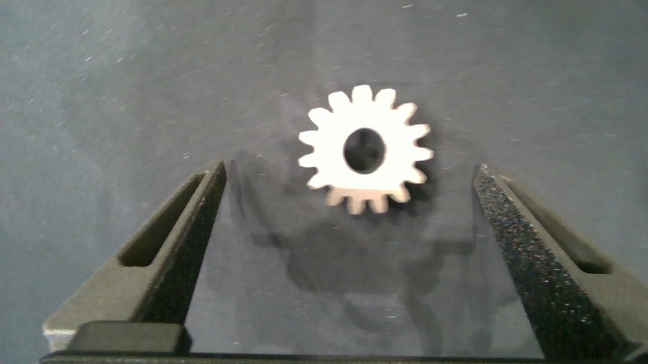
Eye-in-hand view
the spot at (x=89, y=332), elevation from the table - 7.9 centimetres
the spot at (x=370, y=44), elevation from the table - 0.0 centimetres
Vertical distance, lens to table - 13.2 centimetres
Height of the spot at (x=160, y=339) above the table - 7.8 centimetres
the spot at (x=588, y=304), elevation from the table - 6.5 centimetres
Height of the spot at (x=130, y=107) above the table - 0.0 centimetres
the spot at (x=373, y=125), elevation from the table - 2.3 centimetres
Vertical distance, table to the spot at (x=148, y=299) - 6.8 centimetres
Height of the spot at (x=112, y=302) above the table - 7.0 centimetres
